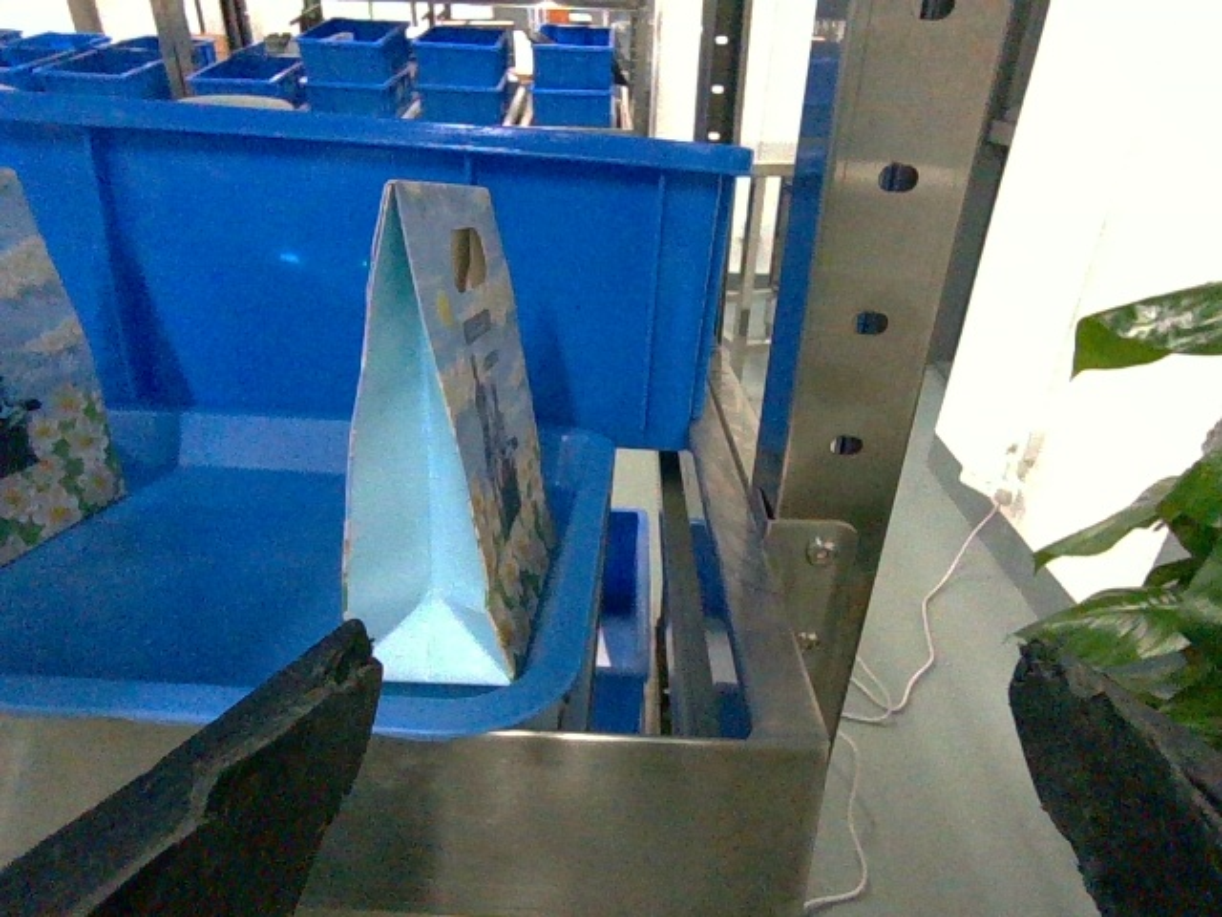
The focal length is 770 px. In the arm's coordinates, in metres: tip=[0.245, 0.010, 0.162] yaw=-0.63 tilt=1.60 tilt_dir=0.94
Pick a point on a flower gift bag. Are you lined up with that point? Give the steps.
Flower gift bag: pixel (449, 438)
Spot straight below the gripper: below the image
Error right in the image ≈ -0.069 m
Error up in the image ≈ 0.153 m
Image right, in the arm's axes = (cos(yaw), sin(yaw)) = (cos(-0.63), sin(-0.63)) = (0.808, -0.589)
Image up, in the arm's axes = (-sin(yaw), cos(yaw)) = (0.589, 0.808)
Move = error right × image right + error up × image up = -0.069 × (0.808, -0.589) + 0.153 × (0.589, 0.808) = (0.034, 0.164) m
Target = tip + move = (0.245, 0.010) + (0.034, 0.164) = (0.279, 0.174) m
Distance to move = √(0.034² + 0.164²) = 0.167 m
Lined up (within 0.02 m)? 0.167 ≥ 0.02, so no
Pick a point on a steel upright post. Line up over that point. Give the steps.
Steel upright post: pixel (858, 308)
Spot straight below the gripper: below the image
Error right in the image ≈ 0.077 m
Error up in the image ≈ 0.211 m
Image right, in the arm's axes = (cos(yaw), sin(yaw)) = (cos(-0.63), sin(-0.63)) = (0.808, -0.589)
Image up, in the arm's axes = (-sin(yaw), cos(yaw)) = (0.589, 0.808)
Move = error right × image right + error up × image up = 0.077 × (0.808, -0.589) + 0.211 × (0.589, 0.808) = (0.186, 0.125) m
Target = tip + move = (0.245, 0.010) + (0.186, 0.125) = (0.431, 0.135) m
Distance to move = √(0.186² + 0.125²) = 0.224 m
Already lined up (within 0.02 m)? 0.224 ≥ 0.02, so no
